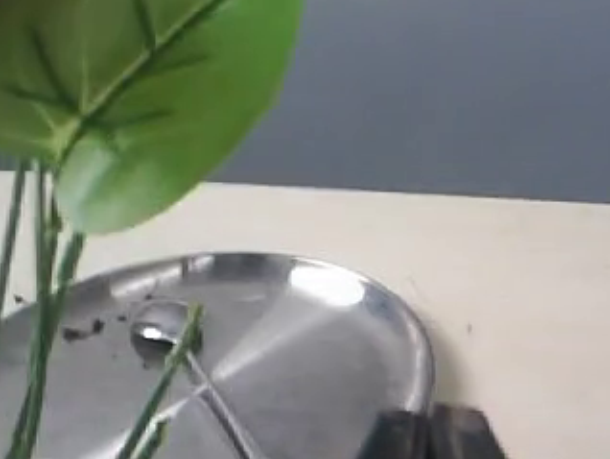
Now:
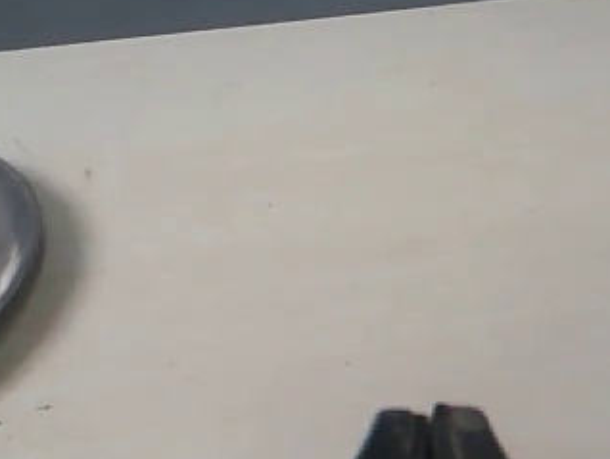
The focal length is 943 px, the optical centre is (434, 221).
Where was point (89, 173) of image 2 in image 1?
[471, 329]
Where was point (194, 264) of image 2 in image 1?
[556, 445]
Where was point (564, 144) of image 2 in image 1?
out of view
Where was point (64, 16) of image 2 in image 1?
[452, 154]
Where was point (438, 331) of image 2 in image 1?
out of view
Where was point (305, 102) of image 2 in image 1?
out of view
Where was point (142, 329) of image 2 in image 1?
out of view
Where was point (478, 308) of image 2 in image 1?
out of view
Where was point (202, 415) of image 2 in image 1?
out of view
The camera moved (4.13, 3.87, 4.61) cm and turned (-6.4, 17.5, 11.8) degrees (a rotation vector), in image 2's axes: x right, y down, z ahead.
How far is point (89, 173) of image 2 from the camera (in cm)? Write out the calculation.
In image 1: (471, 329)
Lens distortion: small
Corrected for the turn = (471, 329) rotated by (6.4, -17.5, -11.8) degrees = (191, 245)
Parallax in x = 191 - 89 = 102 px
Pixels from centre = 191 - 434 = -243 px
Depth = (focal length * move right - pixels from centre * move ahead) / parallax = (943 * 4.13 - (-243) * 4.61) / 102 = (3894.59 - (-1120.23)) / 102 = 5014.82 / 102 = 49.2 cm
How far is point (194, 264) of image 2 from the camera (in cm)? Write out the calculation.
In image 1: (556, 445)
Lens distortion: small
Corrected for the turn = (556, 445) rotated by (6.4, -17.5, -11.8) degrees = (300, 337)
Parallax in x = 300 - 194 = 106 px
Pixels from centre = 300 - 434 = -134 px
Depth = (focal length * move right - pixels from centre * move ahead) / parallax = (943 * 4.13 - (-134) * 4.61) / 106 = (3894.59 - (-617.74)) / 106 = 4512.33 / 106 = 42.6 cm
